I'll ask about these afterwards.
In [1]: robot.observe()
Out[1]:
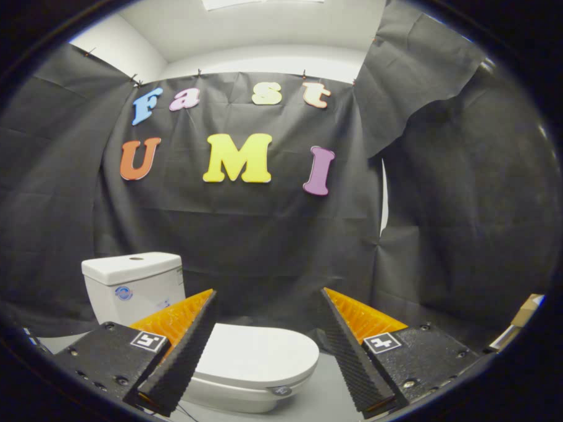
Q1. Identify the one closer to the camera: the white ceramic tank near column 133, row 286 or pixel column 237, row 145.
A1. It's the white ceramic tank near column 133, row 286.

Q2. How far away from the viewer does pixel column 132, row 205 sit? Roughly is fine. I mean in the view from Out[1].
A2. Pixel column 132, row 205 sits about 103cm away.

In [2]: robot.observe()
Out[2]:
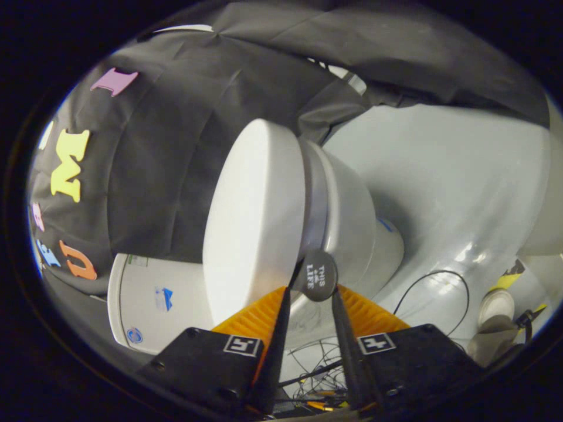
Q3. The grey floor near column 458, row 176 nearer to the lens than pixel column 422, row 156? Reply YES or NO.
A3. YES

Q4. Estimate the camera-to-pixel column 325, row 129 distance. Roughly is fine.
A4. Roughly 87cm from the viewpoint.

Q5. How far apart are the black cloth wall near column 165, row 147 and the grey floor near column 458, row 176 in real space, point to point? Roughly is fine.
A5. approx 113cm

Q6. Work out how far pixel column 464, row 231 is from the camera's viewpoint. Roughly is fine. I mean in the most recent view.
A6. About 25cm from the camera.

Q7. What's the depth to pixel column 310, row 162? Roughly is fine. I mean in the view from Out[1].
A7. Around 116cm.

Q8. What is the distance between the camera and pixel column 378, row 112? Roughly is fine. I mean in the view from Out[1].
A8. About 93cm from the camera.

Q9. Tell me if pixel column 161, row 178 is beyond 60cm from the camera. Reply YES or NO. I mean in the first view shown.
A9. YES

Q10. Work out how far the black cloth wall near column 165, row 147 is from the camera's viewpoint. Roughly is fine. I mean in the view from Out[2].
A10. I'd estimate 75cm.

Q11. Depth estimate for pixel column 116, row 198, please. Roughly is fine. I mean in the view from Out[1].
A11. Estimated at 98cm.

